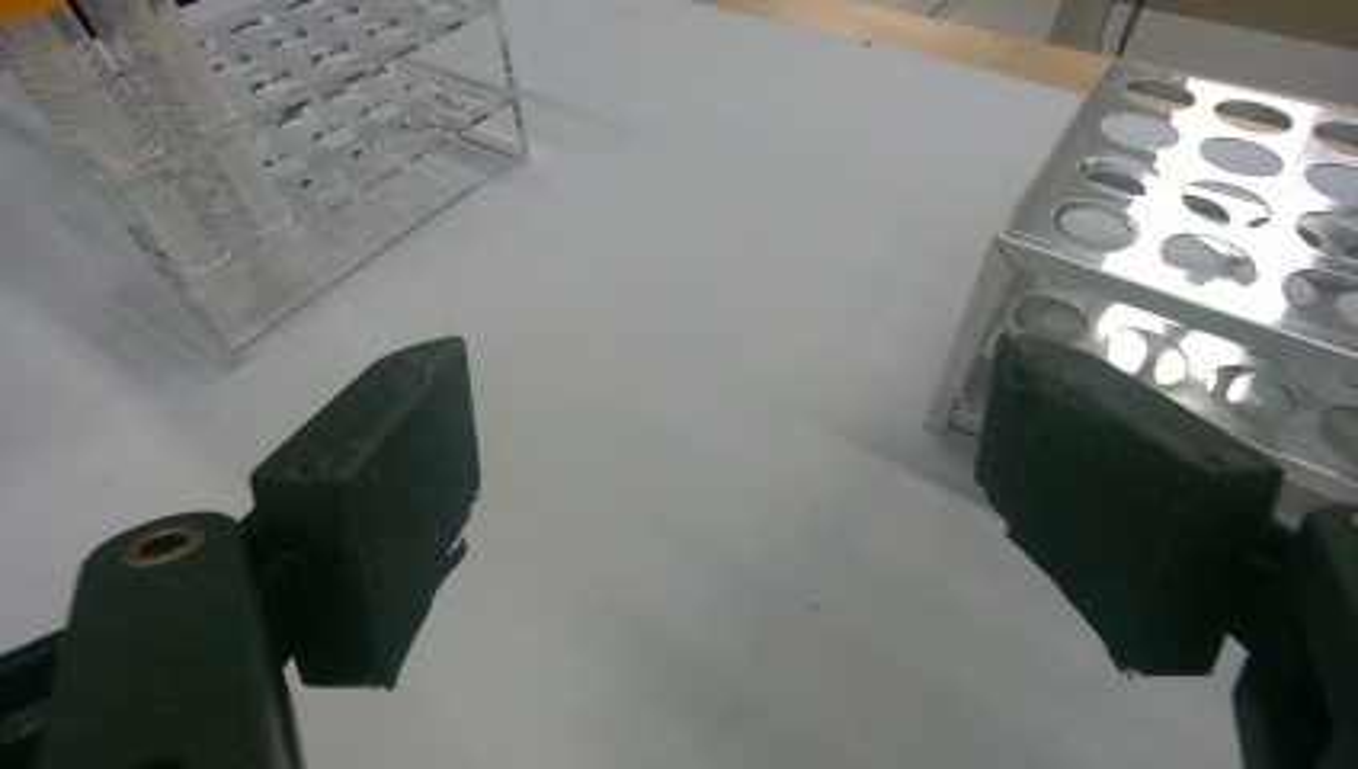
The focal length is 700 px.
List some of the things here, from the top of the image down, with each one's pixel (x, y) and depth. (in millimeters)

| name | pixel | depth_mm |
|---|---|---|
| clear plastic test tube | [43, 43] | 173 |
| clear plastic test tube | [152, 43] | 191 |
| clear acrylic tube rack | [261, 155] | 224 |
| metal test tube rack | [1199, 238] | 155 |

